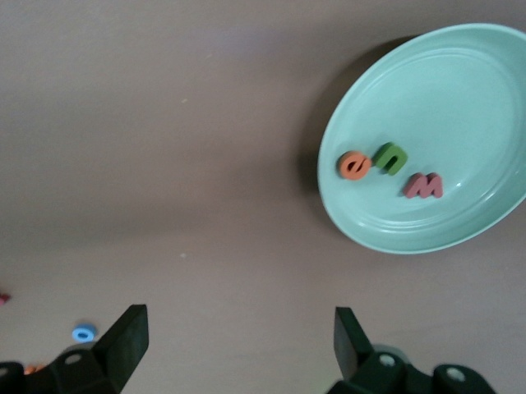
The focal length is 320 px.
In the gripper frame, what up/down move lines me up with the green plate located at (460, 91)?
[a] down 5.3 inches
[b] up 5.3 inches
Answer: [b] up 5.3 inches
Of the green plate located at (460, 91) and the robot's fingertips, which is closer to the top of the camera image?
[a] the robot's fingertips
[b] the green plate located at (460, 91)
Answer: [b] the green plate located at (460, 91)
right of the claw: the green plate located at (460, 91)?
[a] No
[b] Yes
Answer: [b] Yes
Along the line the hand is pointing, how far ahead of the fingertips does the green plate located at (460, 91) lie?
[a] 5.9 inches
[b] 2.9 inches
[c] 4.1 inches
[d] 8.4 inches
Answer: [c] 4.1 inches
